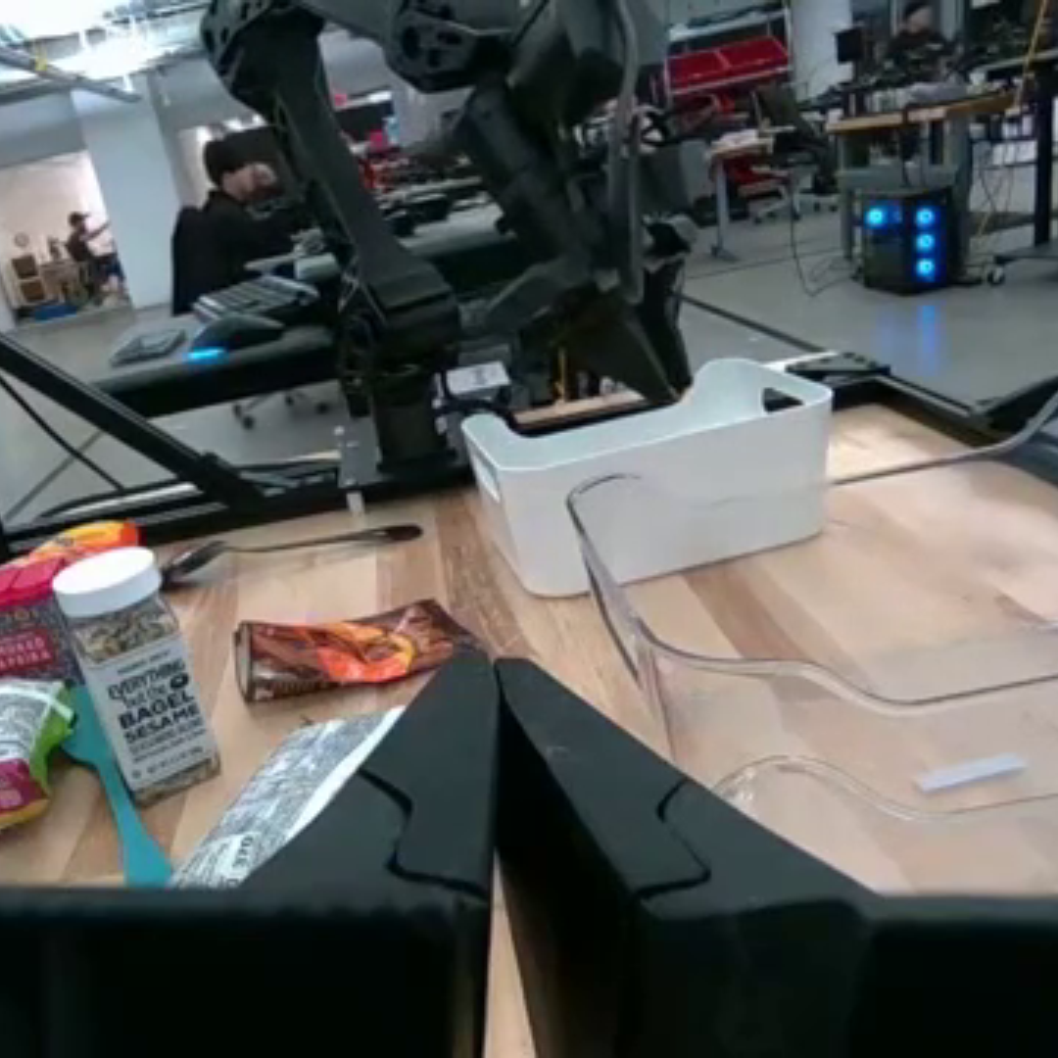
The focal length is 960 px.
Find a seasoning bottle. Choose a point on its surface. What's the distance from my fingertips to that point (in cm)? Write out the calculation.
Where the fingertips would meet: pixel (499, 697), depth ≈ 10.9 cm
Seasoning bottle: pixel (121, 621), depth ≈ 40.8 cm
Forward = object depth − fingertip depth = 40.8 − 10.9 = 29.9 cm
Right of the fingertips ≈ -13.3 cm
Down from the fingertips ≈ 1.9 cm
Total distance = √(forward² + right² + down²) = √(29.9² + (-13.3)² + 1.9²) = 32.8 cm
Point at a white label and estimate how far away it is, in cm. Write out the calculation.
Pixel: (142, 689)
Opposite edges: (107, 732), (197, 698)
Span in the image = √((197 − 107)² + (732 − 698)²) = 96 px
Real span ≈ 4.2 cm
Distance from the camera = focal length × real span / span in the image = 960 × 4.2 / 96 = 42.0 cm
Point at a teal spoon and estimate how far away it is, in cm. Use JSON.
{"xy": [89, 753], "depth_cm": 47.2}
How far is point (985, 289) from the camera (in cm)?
403.1
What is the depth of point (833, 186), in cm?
466.0
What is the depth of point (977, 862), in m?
0.31
